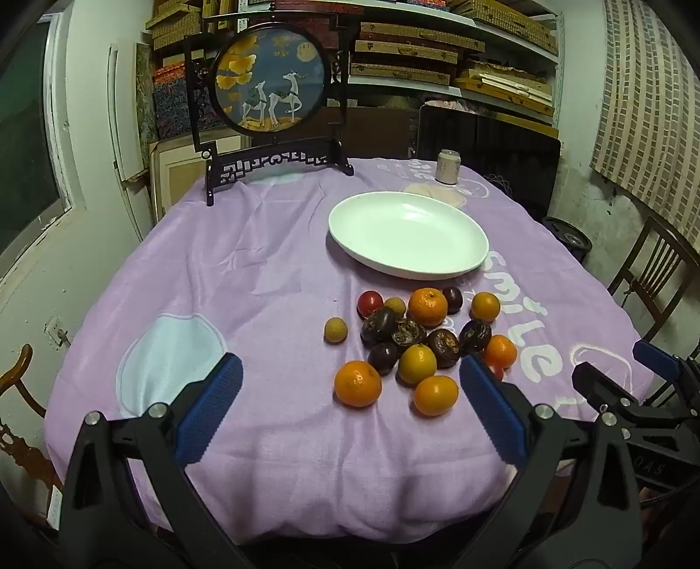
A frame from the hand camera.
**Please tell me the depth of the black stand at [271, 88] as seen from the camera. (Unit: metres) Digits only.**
0.505

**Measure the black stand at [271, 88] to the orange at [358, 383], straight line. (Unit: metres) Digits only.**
0.645

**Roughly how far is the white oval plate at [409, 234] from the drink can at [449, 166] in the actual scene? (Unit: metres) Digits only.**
0.352

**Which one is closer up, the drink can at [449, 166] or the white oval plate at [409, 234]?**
white oval plate

